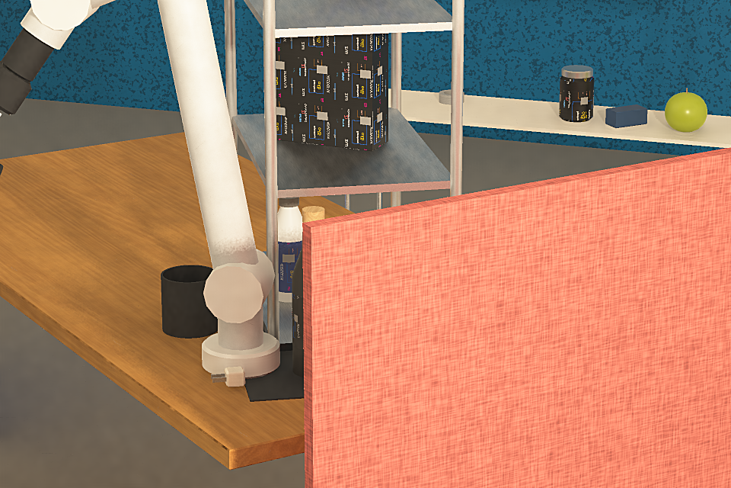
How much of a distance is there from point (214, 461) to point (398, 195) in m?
1.07

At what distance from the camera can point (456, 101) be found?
3.01m

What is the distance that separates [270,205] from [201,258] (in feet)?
1.64

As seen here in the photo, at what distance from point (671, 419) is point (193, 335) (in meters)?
0.72

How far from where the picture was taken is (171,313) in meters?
3.13

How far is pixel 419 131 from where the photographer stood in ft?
22.10

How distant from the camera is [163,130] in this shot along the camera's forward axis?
6.77 metres

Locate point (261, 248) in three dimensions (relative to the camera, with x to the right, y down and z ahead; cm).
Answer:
(-16.7, 0.7, 352.9)

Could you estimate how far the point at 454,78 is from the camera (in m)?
3.00

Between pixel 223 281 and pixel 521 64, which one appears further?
pixel 521 64

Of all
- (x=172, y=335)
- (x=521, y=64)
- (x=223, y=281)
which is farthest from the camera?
(x=521, y=64)

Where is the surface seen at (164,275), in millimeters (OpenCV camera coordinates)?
(-289, 46, 3160)

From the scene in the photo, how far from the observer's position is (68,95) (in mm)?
7092

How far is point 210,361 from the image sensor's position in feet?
9.79

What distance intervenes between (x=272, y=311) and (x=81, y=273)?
1.574ft

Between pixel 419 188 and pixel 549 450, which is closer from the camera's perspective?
pixel 549 450

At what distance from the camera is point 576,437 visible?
273.2cm
